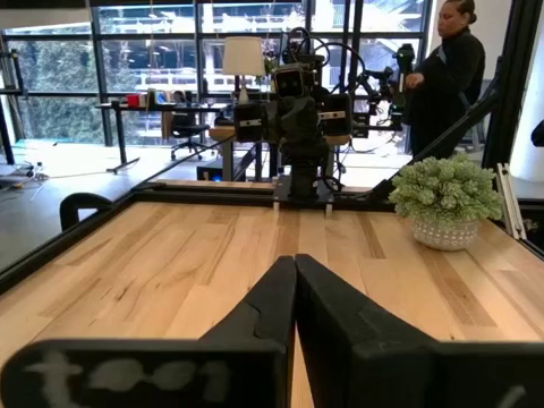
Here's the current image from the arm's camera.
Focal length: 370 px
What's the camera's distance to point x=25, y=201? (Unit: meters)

Maybe 3.328 meters.

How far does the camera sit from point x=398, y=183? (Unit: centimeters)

Roughly 58.5 centimeters.

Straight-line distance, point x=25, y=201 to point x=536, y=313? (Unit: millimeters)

Straight line: 3898 millimeters.

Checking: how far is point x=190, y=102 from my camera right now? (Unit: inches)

That's 143.2 inches.

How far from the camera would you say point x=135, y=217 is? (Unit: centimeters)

Roughly 70.6 centimeters.

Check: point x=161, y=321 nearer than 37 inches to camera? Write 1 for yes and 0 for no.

1

